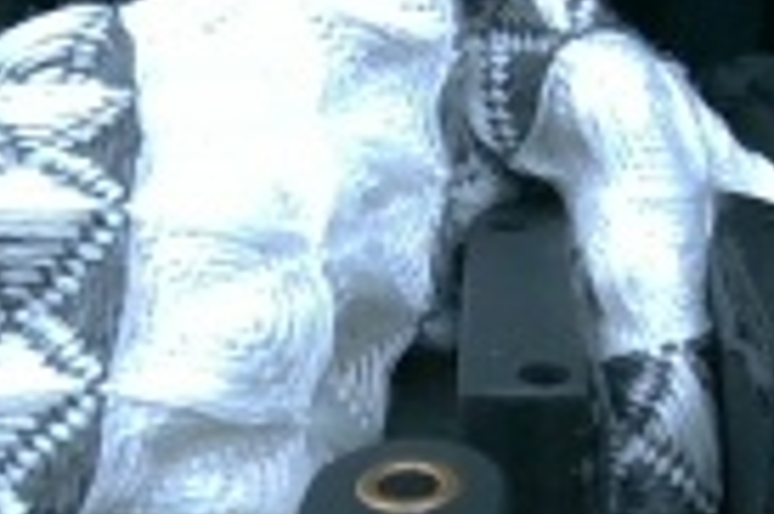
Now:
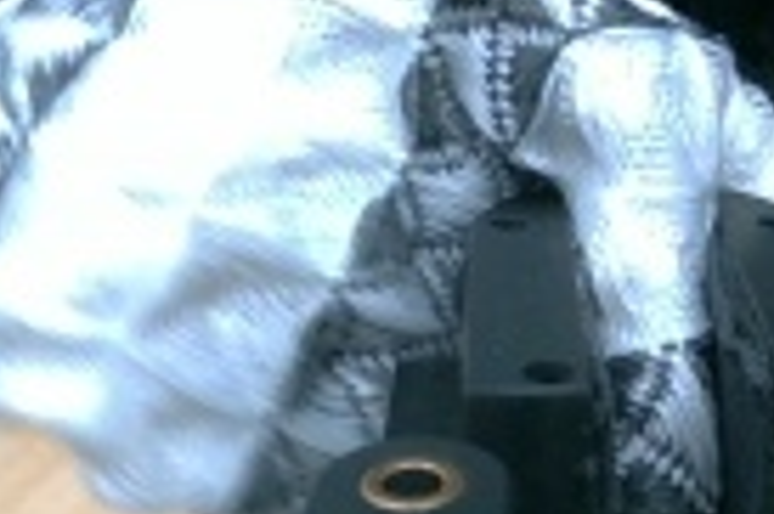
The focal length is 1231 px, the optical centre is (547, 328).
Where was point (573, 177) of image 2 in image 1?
moved
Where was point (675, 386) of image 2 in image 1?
moved
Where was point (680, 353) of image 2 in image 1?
moved
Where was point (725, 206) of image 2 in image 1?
on the gripper
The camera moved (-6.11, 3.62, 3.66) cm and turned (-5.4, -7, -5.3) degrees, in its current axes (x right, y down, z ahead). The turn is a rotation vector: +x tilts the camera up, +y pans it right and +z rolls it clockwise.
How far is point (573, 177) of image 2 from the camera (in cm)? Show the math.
Same point in image 1: it moved, so can't triangulate
Depth ≈ 10.5 cm
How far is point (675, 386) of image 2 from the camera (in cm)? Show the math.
Same point in image 1: it moved, so can't triangulate
Depth ≈ 9.8 cm
